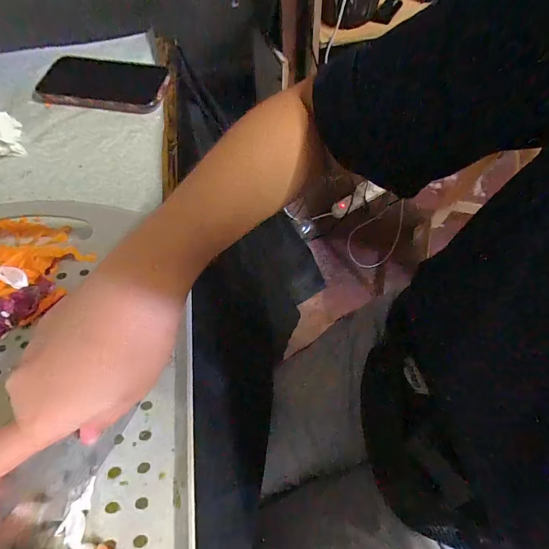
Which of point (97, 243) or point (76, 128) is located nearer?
point (97, 243)

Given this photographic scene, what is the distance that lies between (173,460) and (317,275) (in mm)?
888

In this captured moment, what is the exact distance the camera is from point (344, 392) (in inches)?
16.86

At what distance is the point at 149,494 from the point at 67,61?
52.1 cm

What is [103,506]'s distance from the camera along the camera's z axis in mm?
235

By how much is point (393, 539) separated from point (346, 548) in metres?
0.049

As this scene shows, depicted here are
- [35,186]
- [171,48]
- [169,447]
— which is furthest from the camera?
[171,48]

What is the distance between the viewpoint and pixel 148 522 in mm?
230

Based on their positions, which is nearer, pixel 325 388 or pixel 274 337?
pixel 325 388

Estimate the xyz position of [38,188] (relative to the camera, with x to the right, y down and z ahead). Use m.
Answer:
(-0.254, -0.093, 0.369)

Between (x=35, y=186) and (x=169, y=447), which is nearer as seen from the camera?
(x=169, y=447)

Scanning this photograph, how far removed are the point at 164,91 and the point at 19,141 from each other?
0.579ft

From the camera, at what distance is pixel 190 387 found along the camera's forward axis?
0.261 m

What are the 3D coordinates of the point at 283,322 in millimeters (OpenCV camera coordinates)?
(28, 148, 1060)

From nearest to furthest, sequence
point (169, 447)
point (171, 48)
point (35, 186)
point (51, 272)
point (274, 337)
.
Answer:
point (169, 447), point (51, 272), point (35, 186), point (171, 48), point (274, 337)

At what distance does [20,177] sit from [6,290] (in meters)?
0.153

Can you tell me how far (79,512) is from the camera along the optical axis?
0.757 ft

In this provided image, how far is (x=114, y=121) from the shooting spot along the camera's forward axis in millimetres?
411

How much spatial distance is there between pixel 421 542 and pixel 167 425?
296 mm

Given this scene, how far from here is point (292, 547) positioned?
364 mm

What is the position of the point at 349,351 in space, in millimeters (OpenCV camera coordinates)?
(97, 100, 445)

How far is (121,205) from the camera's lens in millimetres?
359

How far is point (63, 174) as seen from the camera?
376 mm
